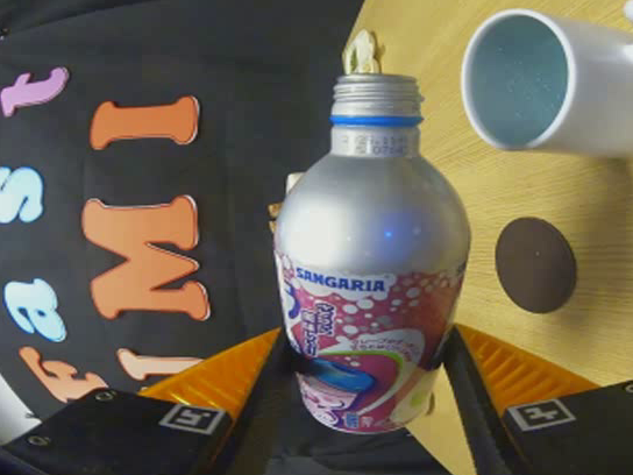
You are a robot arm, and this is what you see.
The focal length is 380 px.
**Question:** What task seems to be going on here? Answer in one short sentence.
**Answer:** A gripper is grasping or holding a metallic bottle.

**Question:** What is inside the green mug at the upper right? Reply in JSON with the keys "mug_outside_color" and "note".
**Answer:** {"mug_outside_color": "white", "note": "The mug is white on the outside, not green; its inside looks bluish-green and no separate object can be seen in it."}

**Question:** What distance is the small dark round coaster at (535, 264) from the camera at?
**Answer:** approx. 20.7 centimetres

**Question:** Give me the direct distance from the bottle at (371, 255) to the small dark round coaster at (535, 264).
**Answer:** approx. 16.6 centimetres

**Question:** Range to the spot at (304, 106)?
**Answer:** approx. 68.8 centimetres

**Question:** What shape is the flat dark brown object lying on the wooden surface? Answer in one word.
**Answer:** Round

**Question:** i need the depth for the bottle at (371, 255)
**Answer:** approx. 9.5 centimetres

